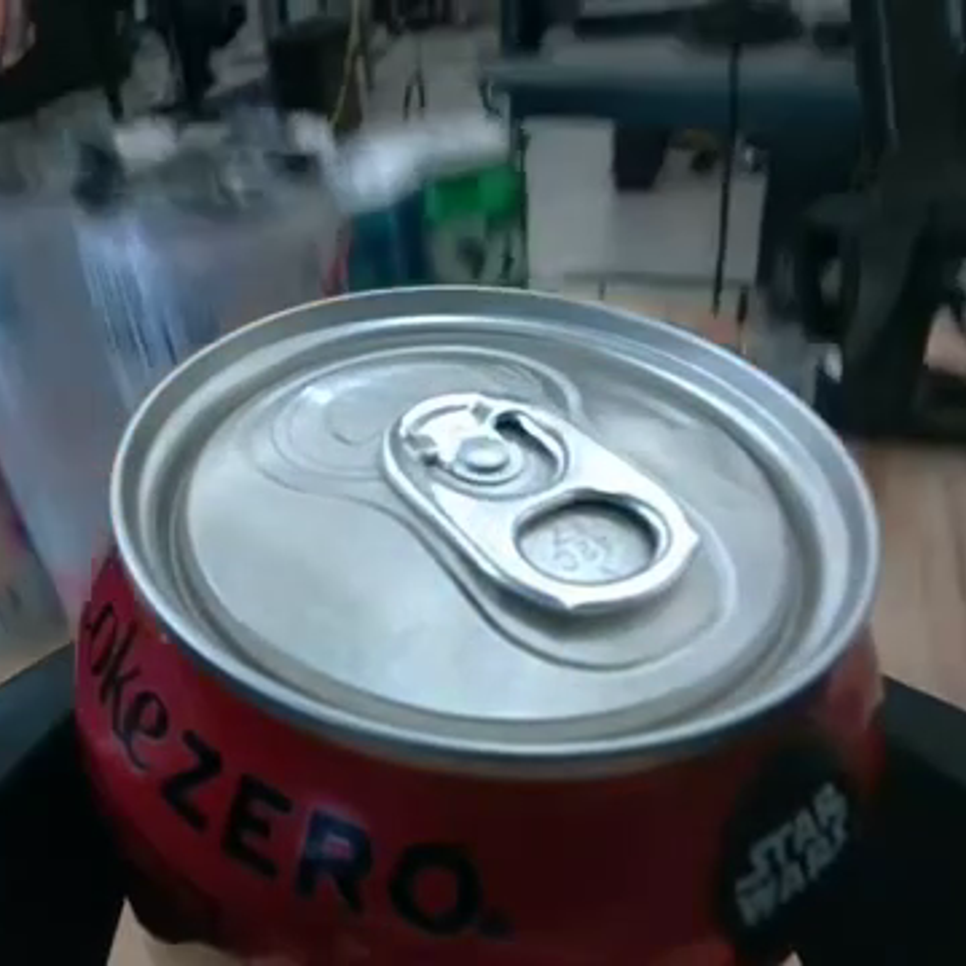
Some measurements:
how wide the silver lid at (495, 521) is?

0.058 metres

What's the camera's distance to the silver lid at (495, 521)?

0.063 metres

